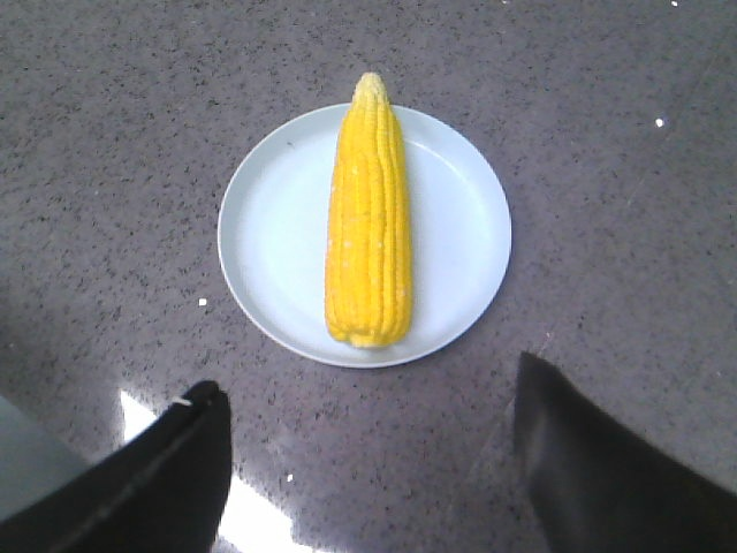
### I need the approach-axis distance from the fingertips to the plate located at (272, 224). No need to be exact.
Roughly 26cm ahead of the tips.

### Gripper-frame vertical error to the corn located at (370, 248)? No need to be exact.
Go 3cm down.

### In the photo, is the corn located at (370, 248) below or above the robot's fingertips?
In the photo, the corn located at (370, 248) is above the robot's fingertips.

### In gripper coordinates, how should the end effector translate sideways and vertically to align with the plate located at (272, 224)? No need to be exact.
You'd move 7cm left and 4cm down.

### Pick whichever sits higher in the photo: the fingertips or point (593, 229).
Point (593, 229) is higher in the photo.

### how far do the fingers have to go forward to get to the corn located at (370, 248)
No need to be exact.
Around 21cm forward.

